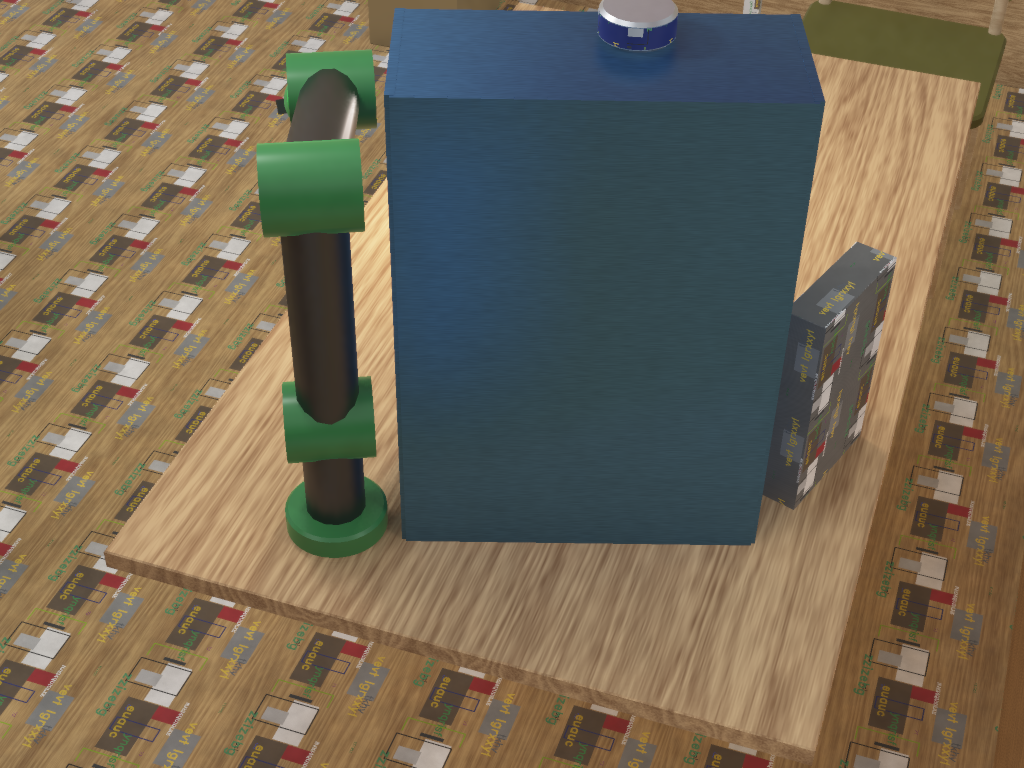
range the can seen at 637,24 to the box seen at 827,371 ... 0.5 m
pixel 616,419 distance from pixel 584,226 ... 0.3 m
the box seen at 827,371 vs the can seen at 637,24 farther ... The box
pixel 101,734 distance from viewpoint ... 2.6 m
